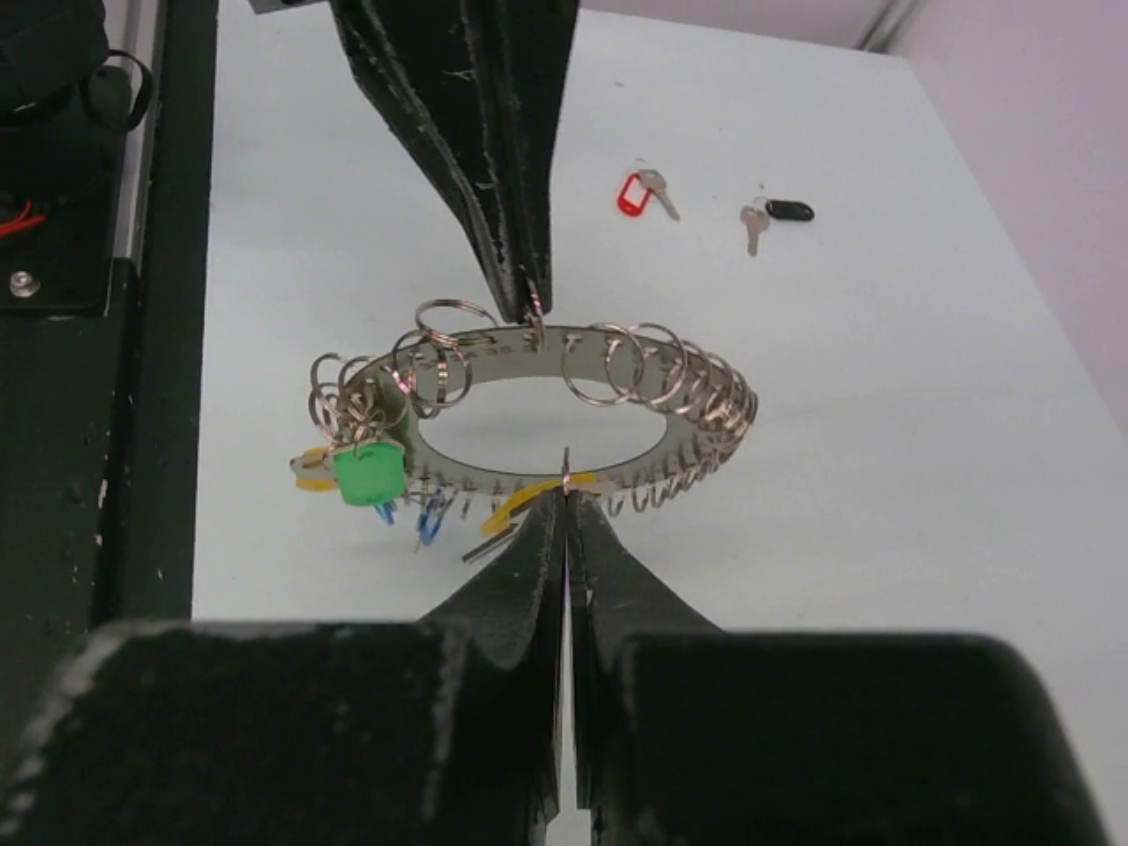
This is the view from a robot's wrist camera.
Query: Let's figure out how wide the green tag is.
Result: 2 centimetres.
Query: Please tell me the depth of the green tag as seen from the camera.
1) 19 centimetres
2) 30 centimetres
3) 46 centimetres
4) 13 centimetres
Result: 1)
